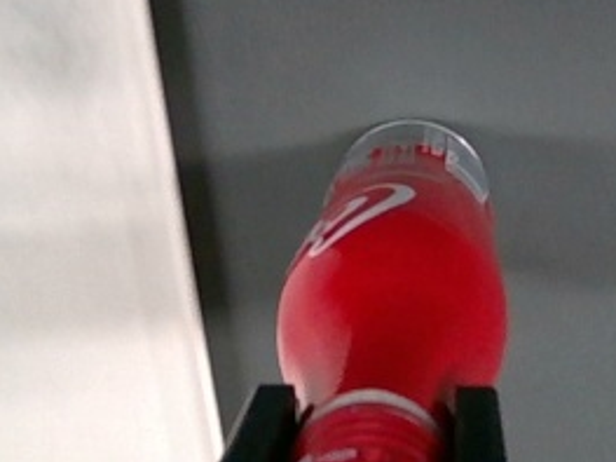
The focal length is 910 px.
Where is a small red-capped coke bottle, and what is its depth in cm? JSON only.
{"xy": [394, 296], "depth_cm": 17.2}
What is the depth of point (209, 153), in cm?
30.0
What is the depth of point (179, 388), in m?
0.32
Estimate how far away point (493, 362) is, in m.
0.18
